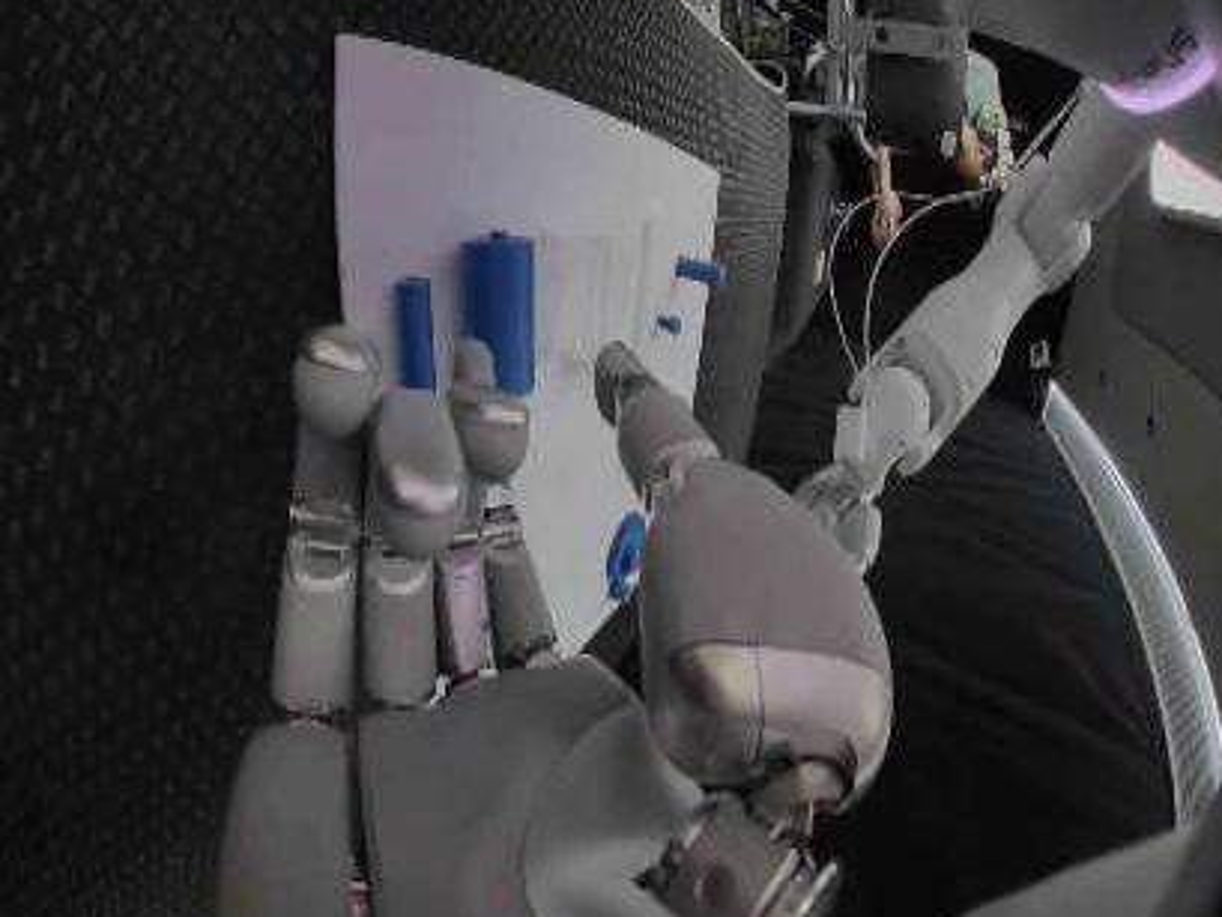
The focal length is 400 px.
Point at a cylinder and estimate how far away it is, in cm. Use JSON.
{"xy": [497, 267], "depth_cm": 15.7}
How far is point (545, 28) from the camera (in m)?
0.174
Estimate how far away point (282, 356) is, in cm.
12.8
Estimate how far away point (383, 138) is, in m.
0.133
